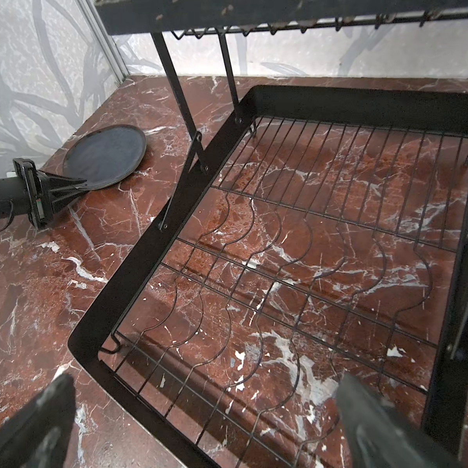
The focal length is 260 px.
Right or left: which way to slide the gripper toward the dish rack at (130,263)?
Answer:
left
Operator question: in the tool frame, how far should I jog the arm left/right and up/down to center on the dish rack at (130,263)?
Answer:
8.5 cm to the left, 6.9 cm down
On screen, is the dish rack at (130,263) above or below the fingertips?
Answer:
above
